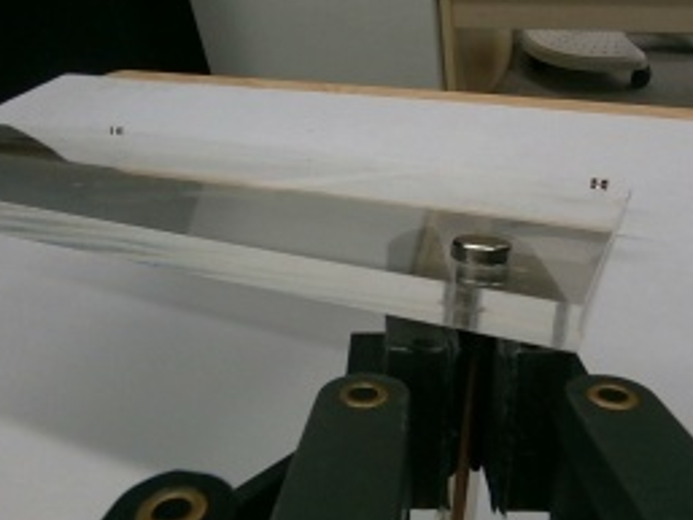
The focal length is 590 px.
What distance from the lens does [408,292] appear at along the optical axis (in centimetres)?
8.3

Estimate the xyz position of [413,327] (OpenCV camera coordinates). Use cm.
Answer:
(1.0, 1.0, 8.3)

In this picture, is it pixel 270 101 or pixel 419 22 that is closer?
pixel 270 101

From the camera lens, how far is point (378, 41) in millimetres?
1432

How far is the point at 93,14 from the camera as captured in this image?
1.245 meters

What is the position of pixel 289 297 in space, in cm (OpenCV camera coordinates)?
(-2.7, 1.8, 28.9)

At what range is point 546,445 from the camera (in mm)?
76

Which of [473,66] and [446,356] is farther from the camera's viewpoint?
[473,66]

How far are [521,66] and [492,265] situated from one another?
196.0 centimetres

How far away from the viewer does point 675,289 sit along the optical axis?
0.815ft

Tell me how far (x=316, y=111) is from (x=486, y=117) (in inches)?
5.15

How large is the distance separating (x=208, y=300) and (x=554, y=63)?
1.679m

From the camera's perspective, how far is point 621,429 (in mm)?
62

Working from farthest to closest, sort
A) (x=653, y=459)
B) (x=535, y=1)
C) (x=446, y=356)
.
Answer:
(x=535, y=1)
(x=446, y=356)
(x=653, y=459)

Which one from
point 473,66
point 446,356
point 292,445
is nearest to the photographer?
point 446,356

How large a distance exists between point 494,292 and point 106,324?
258 mm

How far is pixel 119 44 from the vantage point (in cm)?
131.2

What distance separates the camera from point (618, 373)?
22.0 centimetres

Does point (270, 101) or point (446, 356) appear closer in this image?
point (446, 356)

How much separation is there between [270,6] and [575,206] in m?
1.306

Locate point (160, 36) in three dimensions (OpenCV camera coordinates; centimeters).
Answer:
(-42.4, -51.5, 139.2)

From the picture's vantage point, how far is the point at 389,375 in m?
0.080

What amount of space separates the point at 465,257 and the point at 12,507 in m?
0.215
